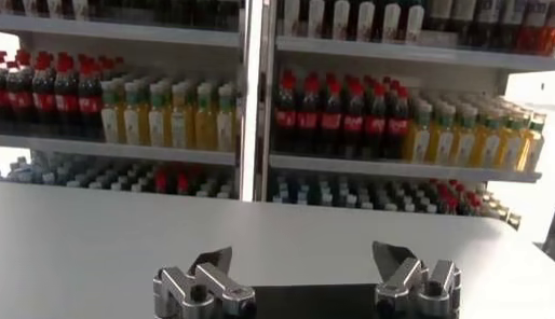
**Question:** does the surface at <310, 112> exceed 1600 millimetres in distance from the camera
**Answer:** No

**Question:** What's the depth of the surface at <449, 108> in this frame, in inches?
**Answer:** 42.3 inches

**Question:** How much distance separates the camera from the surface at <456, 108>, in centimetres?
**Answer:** 109.5 centimetres

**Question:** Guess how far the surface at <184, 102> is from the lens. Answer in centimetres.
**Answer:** 112.6 centimetres

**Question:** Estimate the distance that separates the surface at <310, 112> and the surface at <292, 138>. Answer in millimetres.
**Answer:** 100 millimetres

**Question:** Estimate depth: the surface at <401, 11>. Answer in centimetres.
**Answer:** 105.0 centimetres

